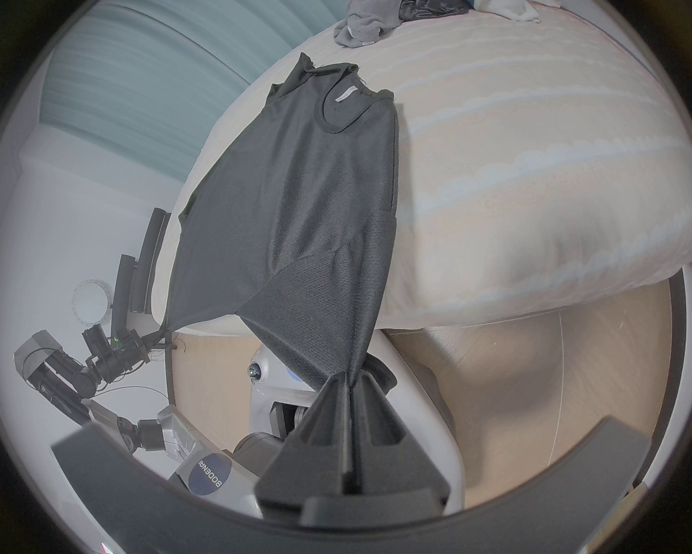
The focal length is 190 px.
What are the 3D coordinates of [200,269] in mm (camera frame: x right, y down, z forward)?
(-269, -14, 293)

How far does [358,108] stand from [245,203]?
20.0 centimetres

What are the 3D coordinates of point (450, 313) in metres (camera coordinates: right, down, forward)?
(0.071, 0.025, 0.115)

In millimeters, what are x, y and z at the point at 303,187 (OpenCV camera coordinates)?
(-43, -92, 179)

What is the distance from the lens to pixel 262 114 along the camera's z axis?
0.318 m

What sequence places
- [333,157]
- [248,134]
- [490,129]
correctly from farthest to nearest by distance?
[248,134] → [333,157] → [490,129]

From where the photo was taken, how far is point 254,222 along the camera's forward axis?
0.726ft

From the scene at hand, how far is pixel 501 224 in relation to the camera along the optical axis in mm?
88

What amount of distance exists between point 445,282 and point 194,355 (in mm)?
1861

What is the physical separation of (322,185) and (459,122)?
13.1 cm

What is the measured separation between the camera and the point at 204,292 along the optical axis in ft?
0.883

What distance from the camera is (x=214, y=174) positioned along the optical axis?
38.4 centimetres

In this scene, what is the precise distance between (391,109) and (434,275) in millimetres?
162

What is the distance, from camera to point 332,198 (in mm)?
156

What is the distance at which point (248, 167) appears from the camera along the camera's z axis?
27.0 cm

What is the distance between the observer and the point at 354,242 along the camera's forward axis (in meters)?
0.135

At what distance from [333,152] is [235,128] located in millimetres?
575

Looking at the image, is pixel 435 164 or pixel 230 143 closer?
pixel 435 164

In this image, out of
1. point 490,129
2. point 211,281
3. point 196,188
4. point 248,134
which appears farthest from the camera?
point 196,188

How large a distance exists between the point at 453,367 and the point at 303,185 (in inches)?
20.18

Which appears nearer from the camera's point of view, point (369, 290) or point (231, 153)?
point (369, 290)

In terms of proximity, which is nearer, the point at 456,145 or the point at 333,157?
the point at 456,145

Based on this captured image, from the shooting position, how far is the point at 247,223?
231 millimetres
